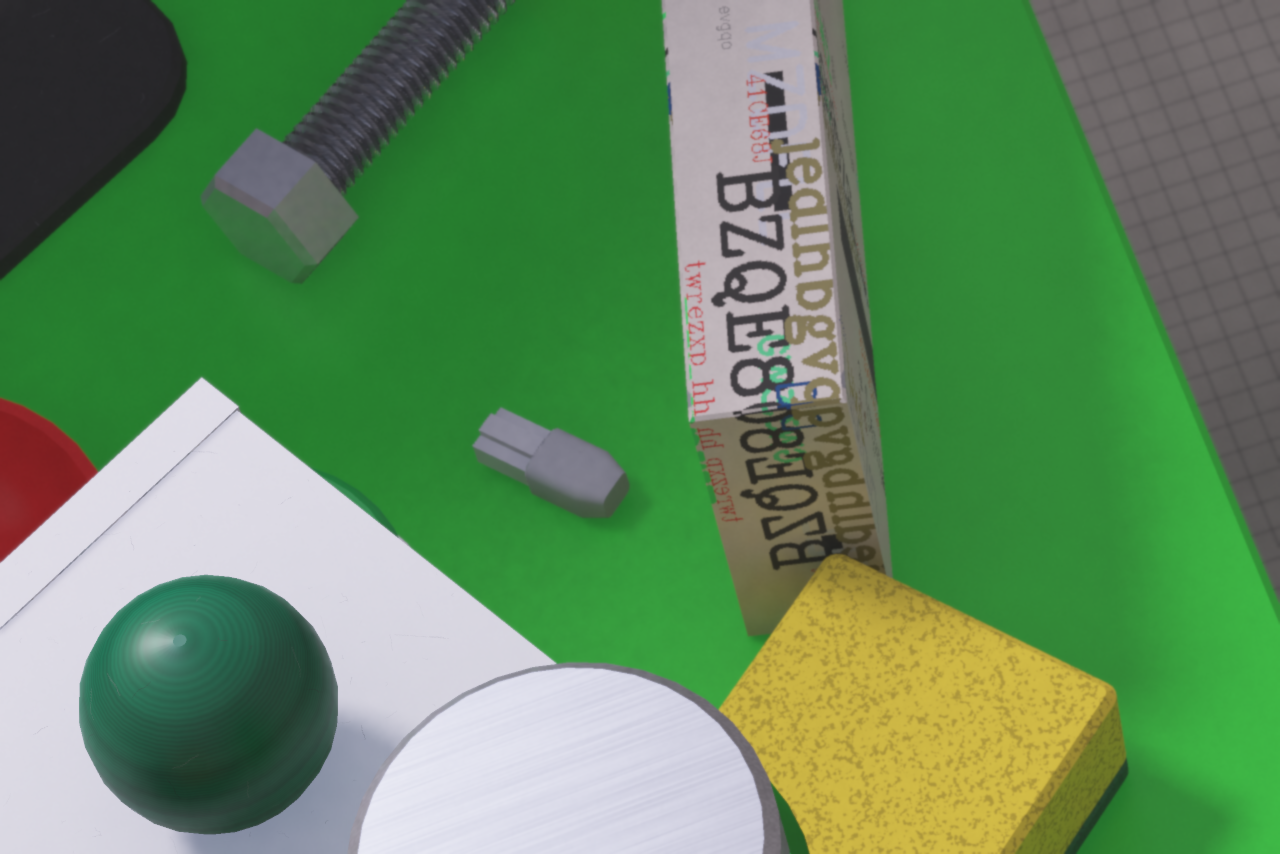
Q1. Compare the plug seen at x=553, y=465 with the ball seen at x=208, y=704: which one is closer to the camera? Tell me briefly.
A1. The nearer one is the ball.

Q2. what is distance of the bolt seen at x=340, y=138 to the camera
A rough figure will do. Tell me briefly.
A2. 4 ft.

Q3. How far is point x=712, y=149 from me, looking through this camera? A rough figure will do. Tell me briefly.
A3. Depth: 4 ft.

Q4. For this image, determine the depth of point x=529, y=502. A rough figure will do. Tell me briefly.
A4. 4 ft, roughly.

Q5. Please tell me the depth of point x=333, y=482 as seen from the camera. A rough figure will do. Tell me briefly.
A5. I'd estimate 4 ft.

Q6. the depth at point x=254, y=138? A rough figure will do. Tell me briefly.
A6. Roughly 4 ft from the viewpoint.

Q7. Give me the depth of point x=991, y=818. A rough figure will do. Tell me briefly.
A7. Roughly 4 ft from the viewpoint.

